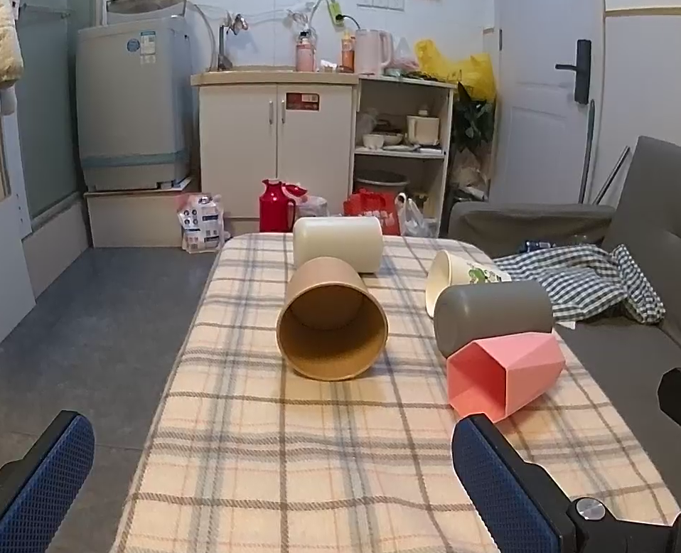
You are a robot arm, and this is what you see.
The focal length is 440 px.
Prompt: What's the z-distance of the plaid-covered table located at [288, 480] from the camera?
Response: Around 255 mm.

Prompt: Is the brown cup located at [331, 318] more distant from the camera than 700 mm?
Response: Nope.

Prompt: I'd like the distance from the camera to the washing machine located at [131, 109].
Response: 1666 mm or so.

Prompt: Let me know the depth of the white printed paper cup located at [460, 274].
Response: 435 mm, roughly.

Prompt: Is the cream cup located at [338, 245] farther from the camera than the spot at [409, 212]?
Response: Nope.

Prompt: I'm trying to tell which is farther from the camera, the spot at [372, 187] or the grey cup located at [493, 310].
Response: The more distant is the spot at [372, 187].

